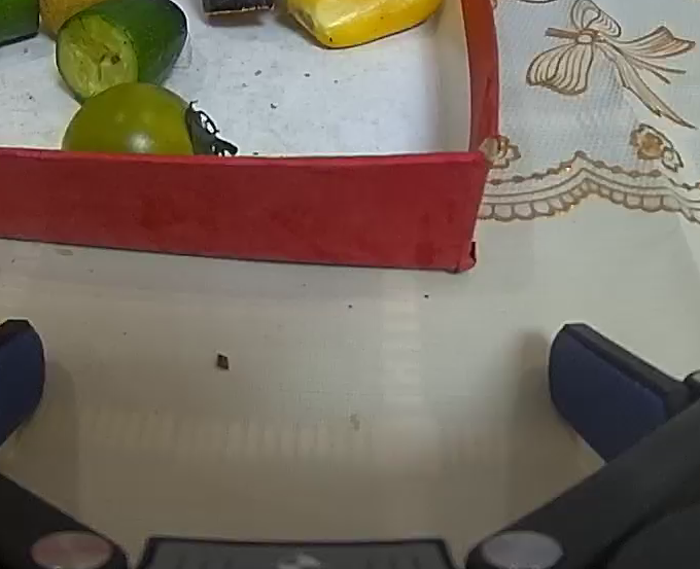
Question: So which is further, point (364, 536) or point (250, 241)?
Answer: That's point (250, 241).

Question: how about point (400, 57), is it farther than 200mm from the camera
Write 1 for yes and 0 for no.
Answer: 1

Question: Need to know the nearer one: point (518, 486) or point (655, 330).
Answer: I'd say point (518, 486).

Question: Find the distance between point (335, 469) and the camera. I need it in millimetres.
Answer: 144mm, roughly.

Question: Give an estimate of the distance between point (335, 469) and point (364, 536). I need it in millimetres.
Answer: ~15mm

